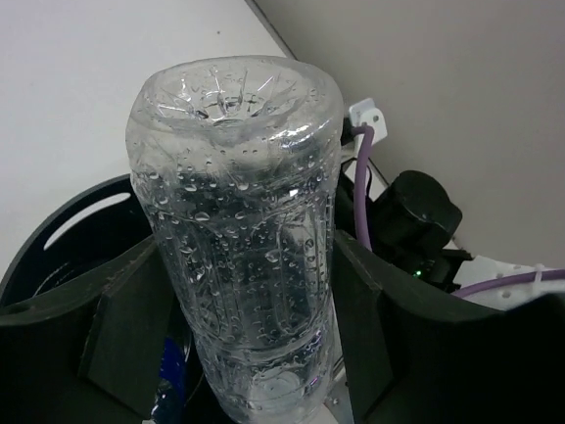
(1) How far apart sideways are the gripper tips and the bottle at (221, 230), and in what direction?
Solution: left by 0.7 centimetres
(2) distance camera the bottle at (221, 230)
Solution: 10.7 centimetres
